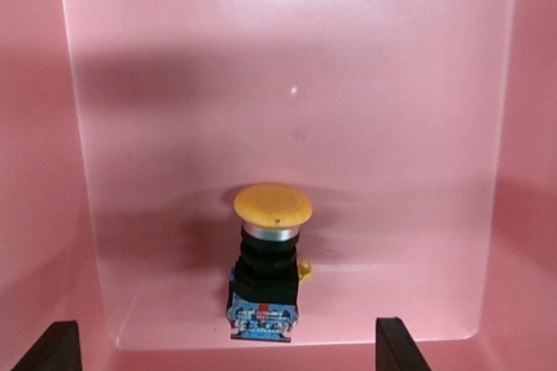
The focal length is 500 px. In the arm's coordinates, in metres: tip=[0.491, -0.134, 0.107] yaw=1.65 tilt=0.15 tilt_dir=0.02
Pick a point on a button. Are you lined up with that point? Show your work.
Button: pixel (268, 269)
Spot straight below the gripper: (239, 222)
Gap right in the image ≈ 0.014 m
Gap up in the image ≈ -0.024 m
Image right, in the arm's axes = (cos(yaw), sin(yaw)) = (cos(1.65), sin(1.65)) = (-0.079, 0.997)
Image up, in the arm's axes = (-sin(yaw), cos(yaw)) = (-0.997, -0.079)
Move = gap right · image right + gap up · image up = 0.014 · (-0.079, 0.997) + (-0.024) · (-0.997, -0.079) = (0.023, 0.016) m
Goal = tip + move = (0.491, -0.134) + (0.023, 0.016) = (0.514, -0.118) m
Distance to move = √(0.023² + 0.016²) = 0.028 m
Lined up (within 0.02 m)? 0.028 ≥ 0.02, so no
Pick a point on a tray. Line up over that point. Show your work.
Tray: pixel (0, 94)
Spot straight below the gripper: (239, 222)
Gap right in the image ≈ -0.089 m
Gap up in the image ≈ 0.071 m
Image right, in the arm's axes = (cos(yaw), sin(yaw)) = (cos(1.65), sin(1.65)) = (-0.079, 0.997)
Image up, in the arm's axes = (-sin(yaw), cos(yaw)) = (-0.997, -0.079)
Move = gap right · image right + gap up · image up = -0.089 · (-0.079, 0.997) + 0.071 · (-0.997, -0.079) = (-0.064, -0.094) m
Goal = tip + move = (0.491, -0.134) + (-0.064, -0.094) = (0.427, -0.228) m
Distance to move = √((-0.064)² + (-0.094)²) = 0.114 m
Lined up already (within 0.02 m)? 0.114 ≥ 0.02, so no
